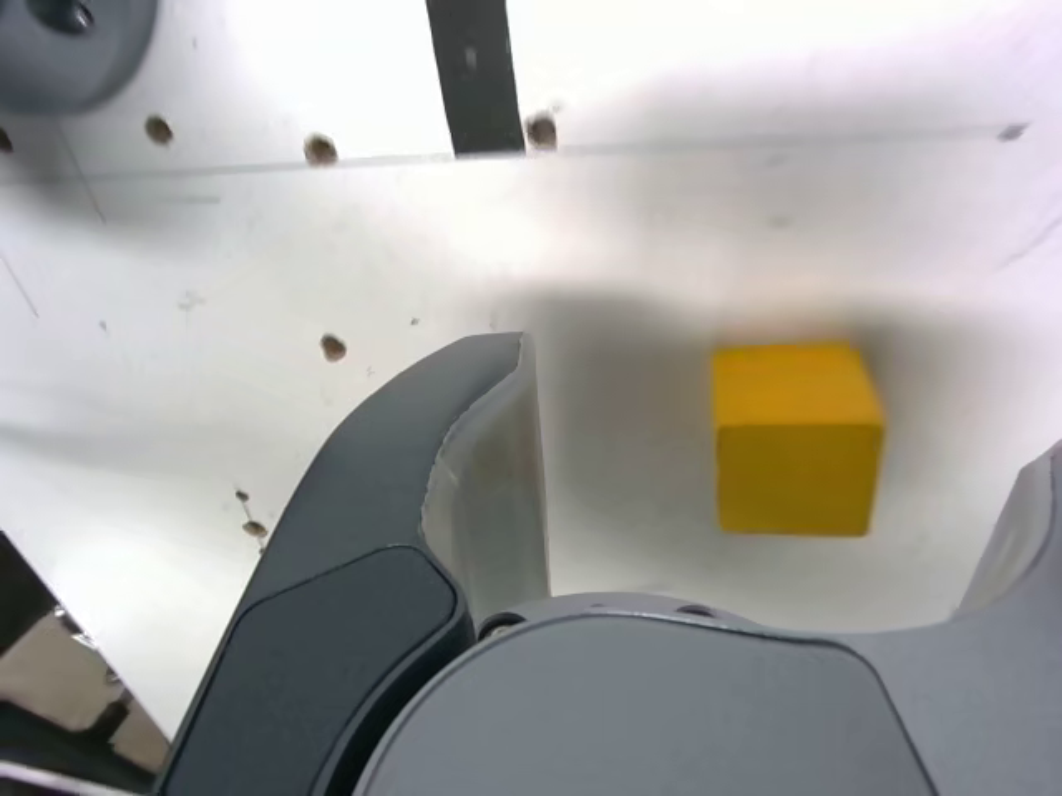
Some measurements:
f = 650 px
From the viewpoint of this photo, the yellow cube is 6 inches away.
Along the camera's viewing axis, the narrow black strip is 6 inches out.
